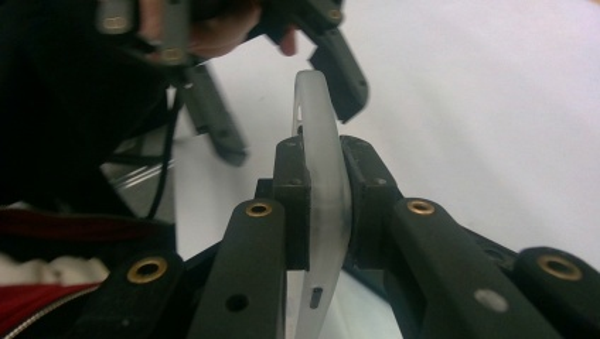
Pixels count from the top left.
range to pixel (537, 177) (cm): 23.8
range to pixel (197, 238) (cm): 30.4
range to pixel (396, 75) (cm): 35.0
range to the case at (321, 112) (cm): 11.2
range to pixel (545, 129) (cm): 25.8
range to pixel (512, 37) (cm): 32.9
